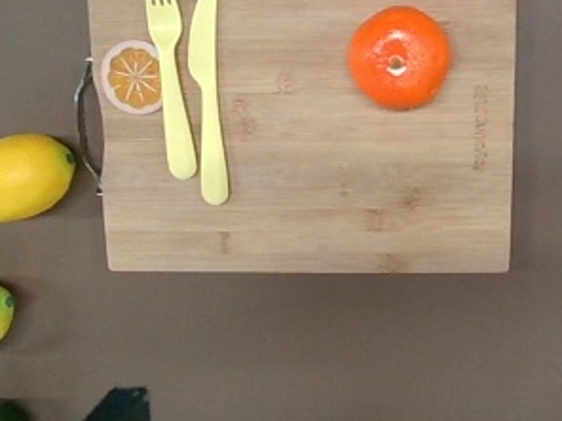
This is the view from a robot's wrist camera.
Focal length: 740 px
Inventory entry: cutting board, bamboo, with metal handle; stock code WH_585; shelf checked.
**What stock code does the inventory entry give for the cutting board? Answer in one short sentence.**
The stock code for the cutting board is WH_585.

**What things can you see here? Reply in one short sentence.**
There is a wooden board with a yellow fork, a yellow knife, a citrus slice and an orange fruit on it, with yellow fruit and some dark green objects at the left and bottom edges.

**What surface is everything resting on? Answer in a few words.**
A plain grey-brown surface

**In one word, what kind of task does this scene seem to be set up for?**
Sorting

**What distance is pixel (526, 141) from the camera at (centimeters)? Return JSON.**
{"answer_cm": 56.8}

